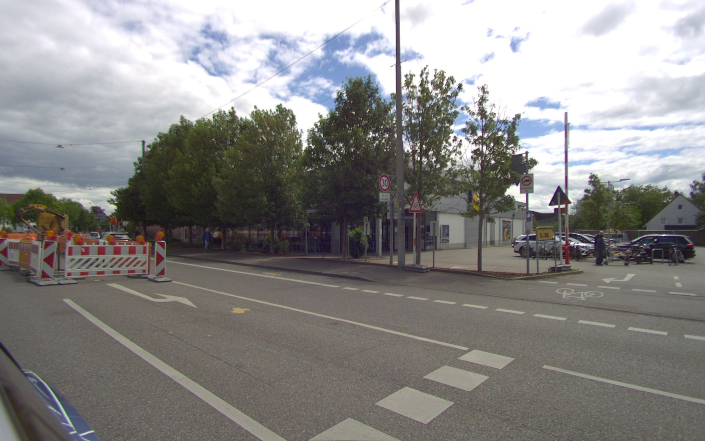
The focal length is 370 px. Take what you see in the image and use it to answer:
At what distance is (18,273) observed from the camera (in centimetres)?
1327

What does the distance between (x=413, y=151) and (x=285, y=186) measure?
9161 mm

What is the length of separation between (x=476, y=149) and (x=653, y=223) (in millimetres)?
80056

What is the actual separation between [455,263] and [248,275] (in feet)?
44.1

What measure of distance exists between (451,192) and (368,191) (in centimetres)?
506

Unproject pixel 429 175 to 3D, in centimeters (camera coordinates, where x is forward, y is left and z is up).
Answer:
(1435, -322, 167)

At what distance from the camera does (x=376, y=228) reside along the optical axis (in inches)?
1173

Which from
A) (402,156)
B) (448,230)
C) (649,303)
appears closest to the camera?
(649,303)

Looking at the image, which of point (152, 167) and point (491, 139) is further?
point (152, 167)

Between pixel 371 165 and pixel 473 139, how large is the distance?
514 cm

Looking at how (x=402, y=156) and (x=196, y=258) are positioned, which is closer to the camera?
(x=402, y=156)

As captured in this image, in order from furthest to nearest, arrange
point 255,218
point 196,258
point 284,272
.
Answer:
point 196,258 > point 255,218 > point 284,272

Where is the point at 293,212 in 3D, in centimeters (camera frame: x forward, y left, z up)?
(2067, 304, 38)

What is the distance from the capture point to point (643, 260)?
67.0 feet

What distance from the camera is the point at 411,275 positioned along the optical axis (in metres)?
12.7

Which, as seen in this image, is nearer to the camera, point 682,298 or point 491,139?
point 682,298

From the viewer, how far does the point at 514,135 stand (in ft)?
41.6

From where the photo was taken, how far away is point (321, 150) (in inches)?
655

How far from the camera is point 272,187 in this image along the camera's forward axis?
885 inches

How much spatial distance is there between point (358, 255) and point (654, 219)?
3037 inches

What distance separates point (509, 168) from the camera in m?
12.0

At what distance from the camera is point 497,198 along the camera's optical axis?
11801 millimetres

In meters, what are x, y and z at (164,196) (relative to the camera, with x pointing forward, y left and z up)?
(28.33, 14.11, 1.71)
